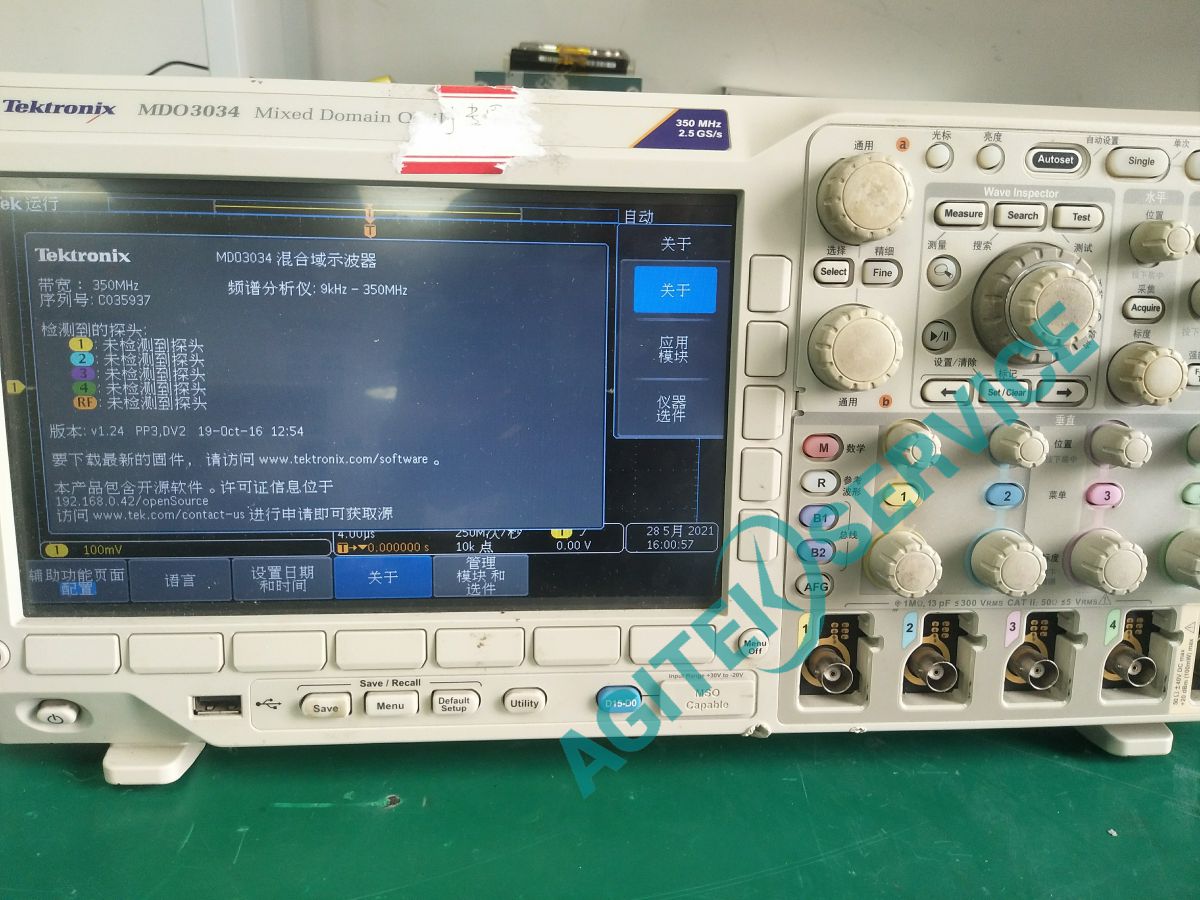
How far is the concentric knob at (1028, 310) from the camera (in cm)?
24.8
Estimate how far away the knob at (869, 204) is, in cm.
24.2
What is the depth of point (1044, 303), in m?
0.240
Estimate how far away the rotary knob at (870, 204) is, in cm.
24.2
